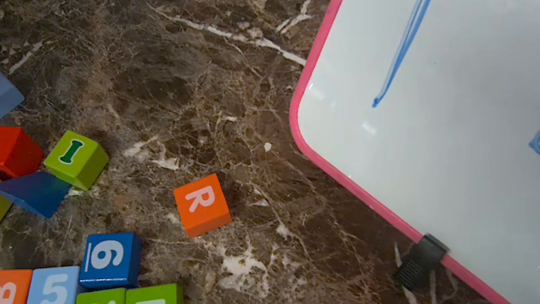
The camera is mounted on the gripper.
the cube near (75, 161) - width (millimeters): 34
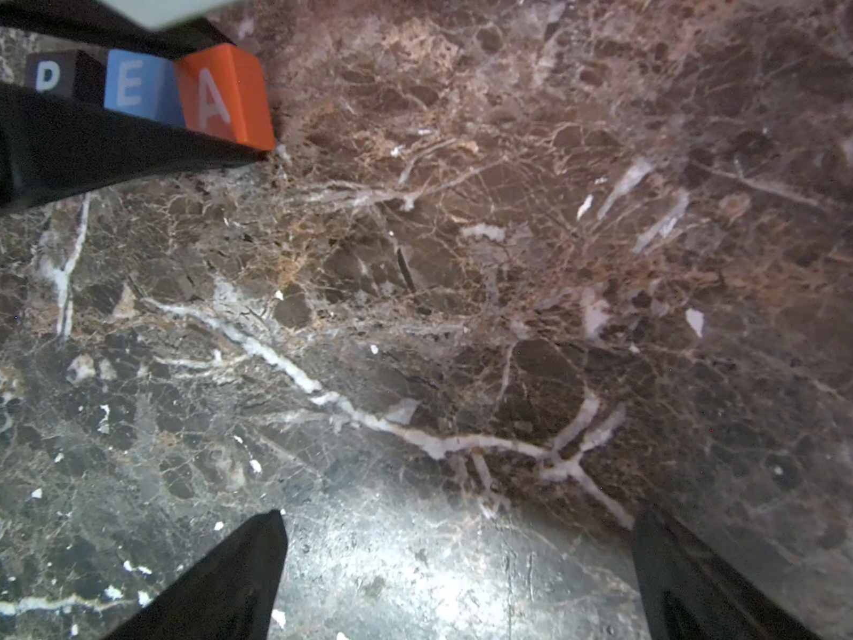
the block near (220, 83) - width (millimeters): 31
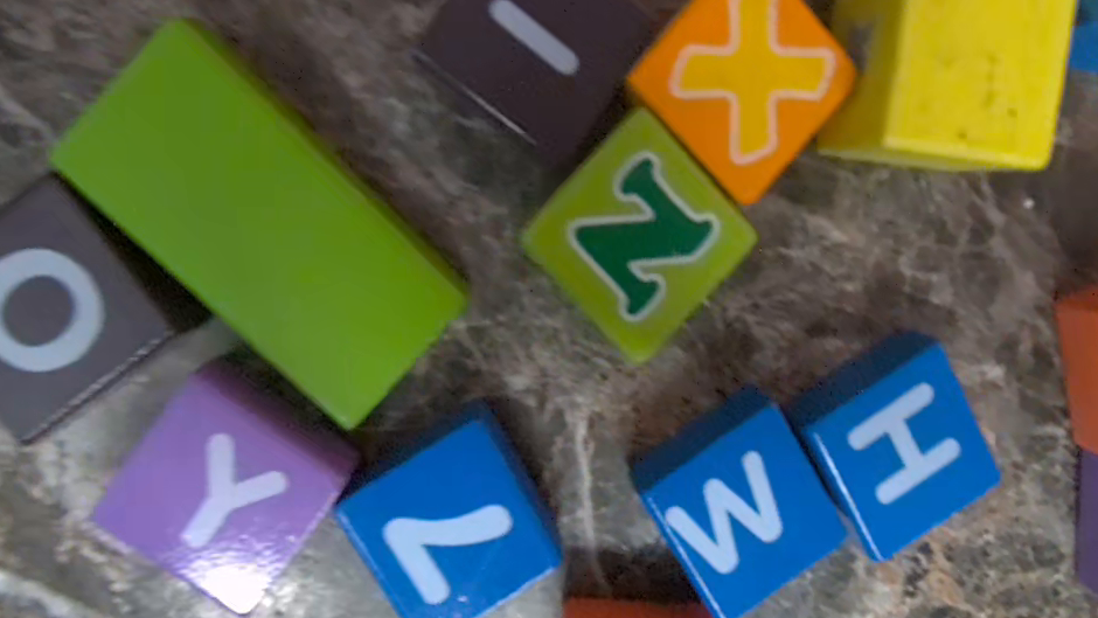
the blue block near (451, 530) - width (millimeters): 30
